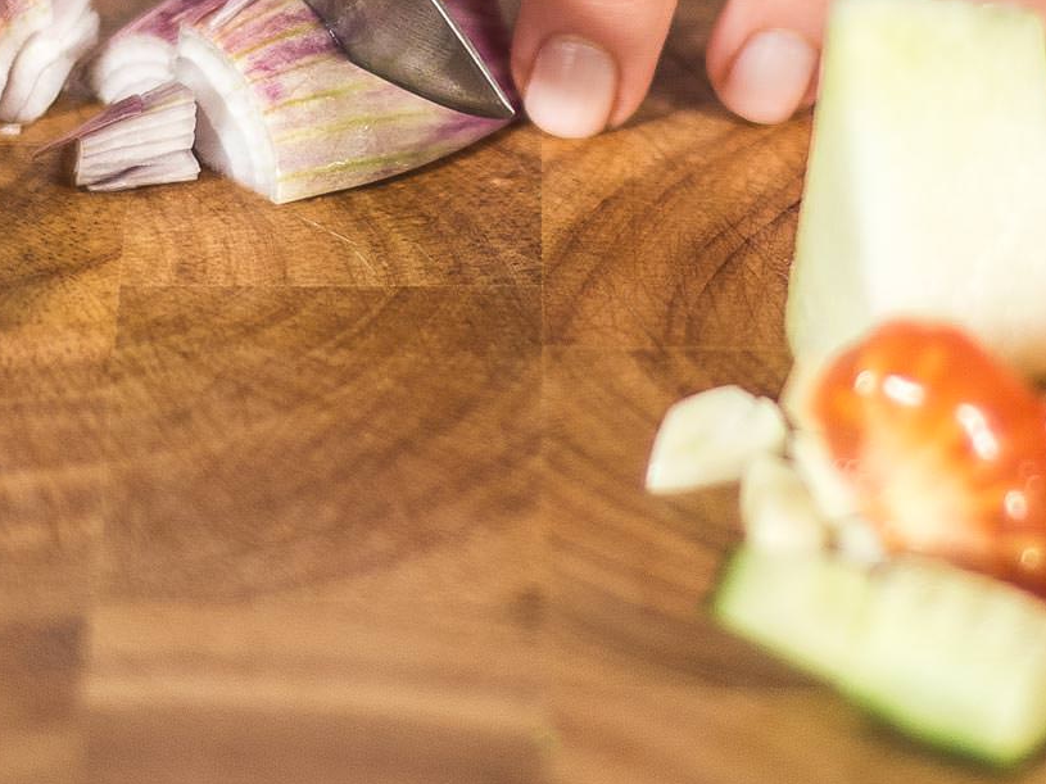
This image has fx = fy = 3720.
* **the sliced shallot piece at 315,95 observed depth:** 34.9 centimeters
